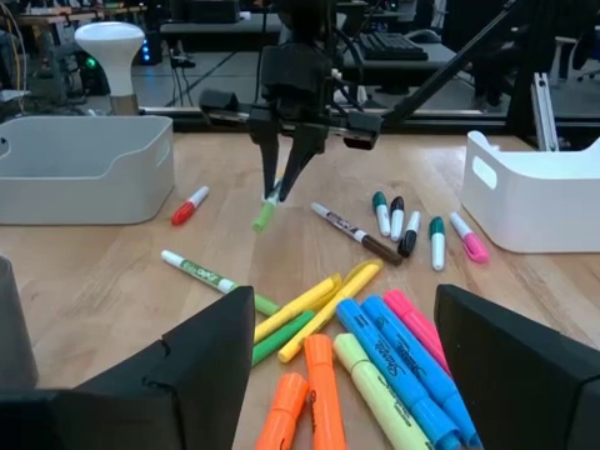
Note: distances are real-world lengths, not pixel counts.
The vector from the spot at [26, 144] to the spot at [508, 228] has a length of 560 mm.
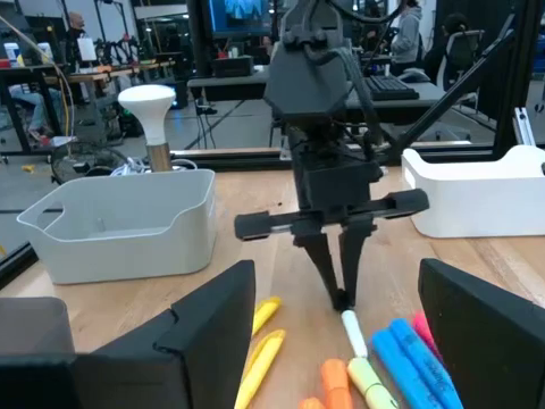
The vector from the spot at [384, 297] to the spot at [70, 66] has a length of 3765 mm.
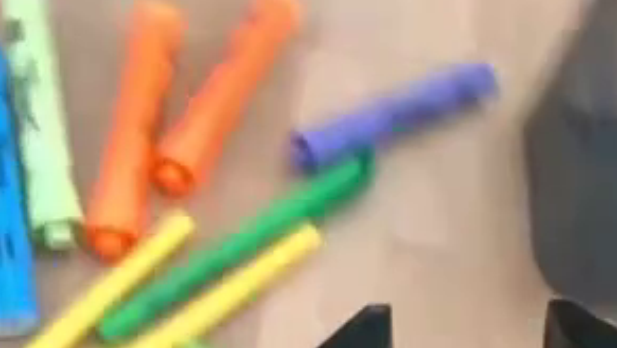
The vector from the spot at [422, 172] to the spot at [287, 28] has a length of 95 mm.
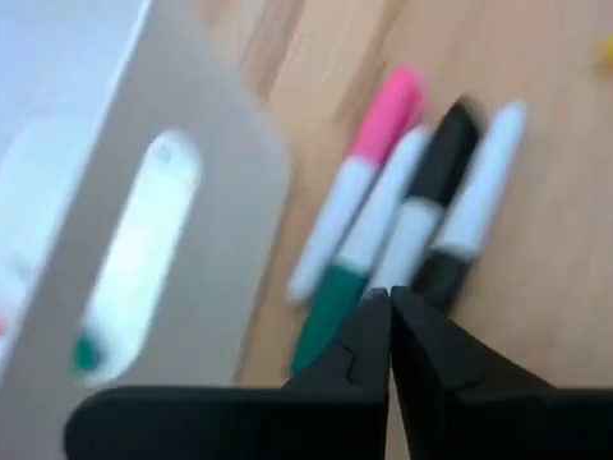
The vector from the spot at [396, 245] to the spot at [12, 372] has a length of 98 mm.
